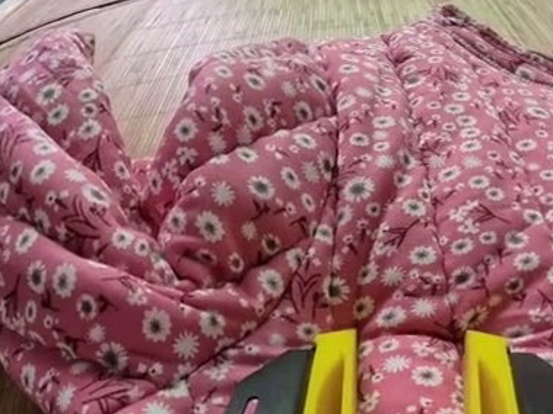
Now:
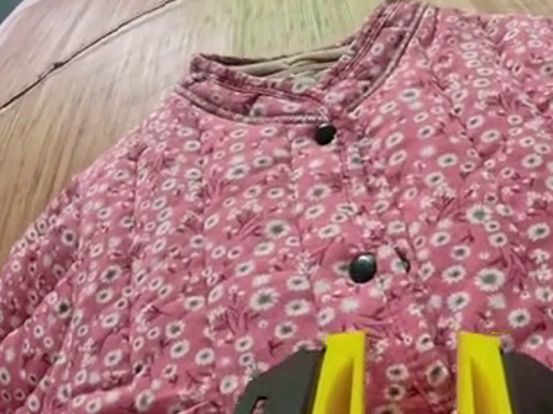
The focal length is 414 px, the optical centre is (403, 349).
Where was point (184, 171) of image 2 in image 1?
[471, 90]
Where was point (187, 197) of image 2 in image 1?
[485, 113]
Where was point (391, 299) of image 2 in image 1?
out of view
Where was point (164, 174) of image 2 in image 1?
[446, 84]
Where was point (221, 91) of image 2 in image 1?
[484, 41]
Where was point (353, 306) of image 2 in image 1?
out of view
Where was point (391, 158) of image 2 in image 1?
out of view
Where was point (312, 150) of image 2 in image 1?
out of view
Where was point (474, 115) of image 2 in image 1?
out of view
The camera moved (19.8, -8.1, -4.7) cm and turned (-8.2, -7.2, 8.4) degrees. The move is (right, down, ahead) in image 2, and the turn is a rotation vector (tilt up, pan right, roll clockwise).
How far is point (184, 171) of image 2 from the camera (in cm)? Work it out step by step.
In image 1: (471, 90)
Lens distortion: too large to triangulate
Depth ~ 25.1 cm
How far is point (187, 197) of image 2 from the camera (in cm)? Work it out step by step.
In image 1: (485, 113)
Lens distortion: too large to triangulate
Depth ~ 24.4 cm
